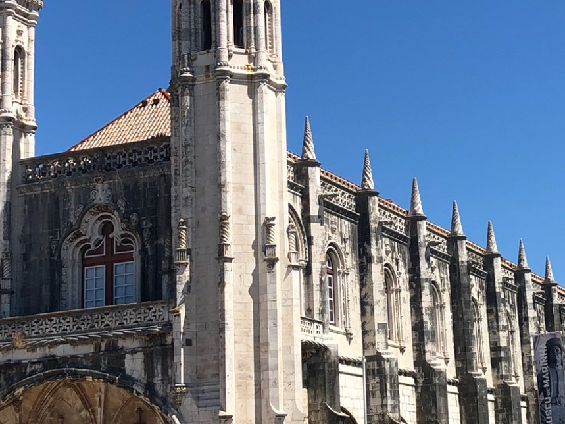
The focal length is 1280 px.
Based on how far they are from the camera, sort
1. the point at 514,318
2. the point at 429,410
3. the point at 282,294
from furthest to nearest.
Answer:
the point at 514,318 > the point at 429,410 > the point at 282,294

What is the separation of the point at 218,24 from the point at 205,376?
36.2 ft

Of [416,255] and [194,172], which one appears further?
[416,255]

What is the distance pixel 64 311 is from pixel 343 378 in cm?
979

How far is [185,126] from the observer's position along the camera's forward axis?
4011 centimetres

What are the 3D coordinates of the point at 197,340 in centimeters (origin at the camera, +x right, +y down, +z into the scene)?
(-247, 375, 3813)

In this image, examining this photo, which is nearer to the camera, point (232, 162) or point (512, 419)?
point (232, 162)

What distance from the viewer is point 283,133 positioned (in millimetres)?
40534

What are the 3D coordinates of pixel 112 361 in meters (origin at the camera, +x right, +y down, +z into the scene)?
(-4.98, 4.39, 38.60)

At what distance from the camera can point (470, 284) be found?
5367 centimetres

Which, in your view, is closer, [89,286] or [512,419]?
[89,286]

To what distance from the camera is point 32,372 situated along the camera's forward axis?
3934 centimetres

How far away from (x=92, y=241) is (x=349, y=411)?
1035 centimetres

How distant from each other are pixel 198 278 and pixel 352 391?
28.2 ft

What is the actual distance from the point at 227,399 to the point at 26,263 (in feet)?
32.1

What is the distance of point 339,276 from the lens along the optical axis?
1782 inches

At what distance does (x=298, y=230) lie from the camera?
1674 inches

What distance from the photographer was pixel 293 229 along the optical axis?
4207cm

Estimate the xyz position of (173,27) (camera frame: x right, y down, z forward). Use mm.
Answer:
(-3492, -5946, 41562)

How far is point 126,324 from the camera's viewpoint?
38.6 metres

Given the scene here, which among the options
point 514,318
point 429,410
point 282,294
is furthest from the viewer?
point 514,318

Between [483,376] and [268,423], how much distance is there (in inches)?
657

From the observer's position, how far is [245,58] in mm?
40611
